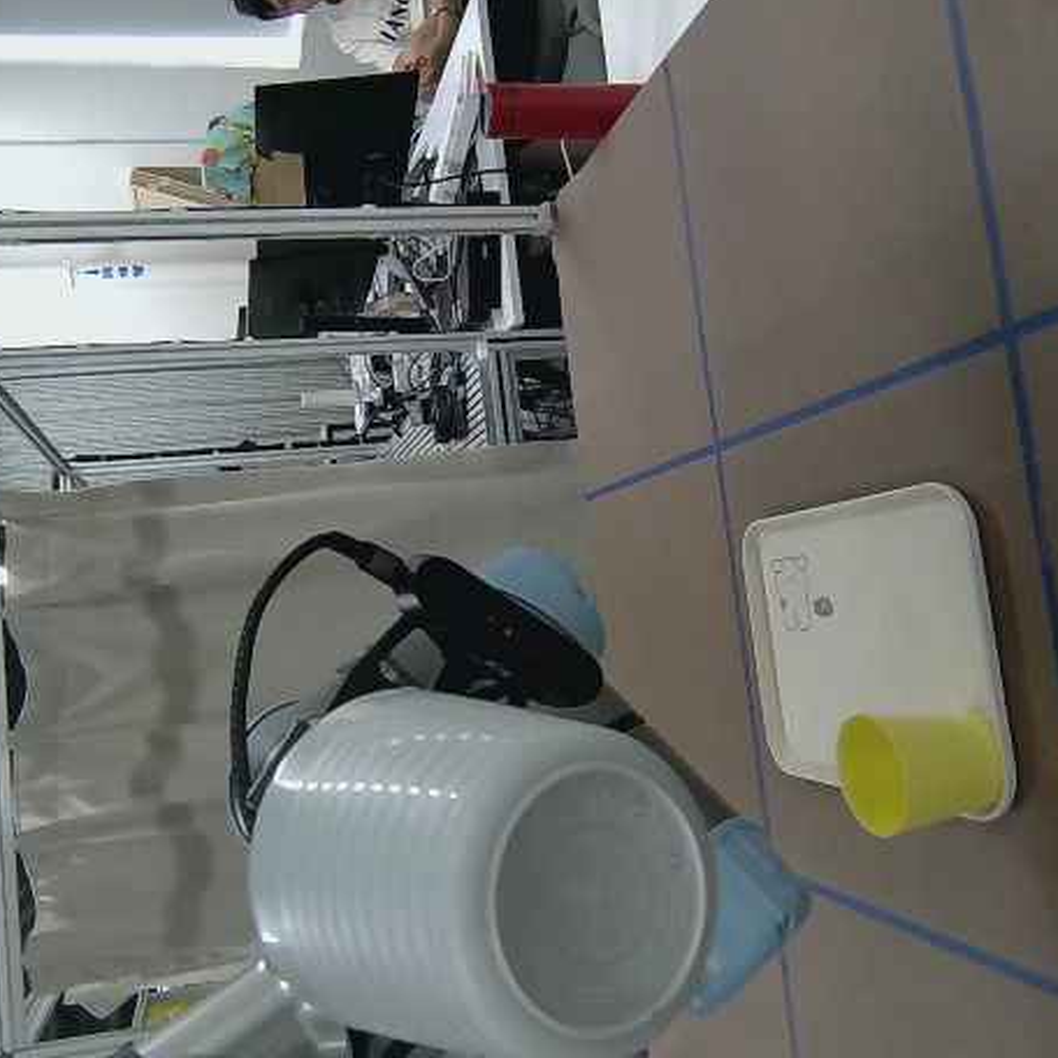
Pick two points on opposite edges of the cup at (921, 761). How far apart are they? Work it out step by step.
Actual size ≈ 6.7 cm
Edge pixels: (921, 715), (921, 827)
Size in pixels = 827 - 715 = 112 px
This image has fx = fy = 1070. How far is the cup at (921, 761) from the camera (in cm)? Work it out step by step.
Depth = focal length × actual size / size in pixels = 1070 × 6.7 / 112 = 64.0 cm
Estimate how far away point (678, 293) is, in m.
1.098
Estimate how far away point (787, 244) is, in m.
0.887
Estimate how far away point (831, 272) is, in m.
0.830
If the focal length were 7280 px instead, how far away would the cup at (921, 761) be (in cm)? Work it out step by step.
Depth = focal length × actual size / size in pixels = 7280 × 6.7 / 112 = 435.5 cm
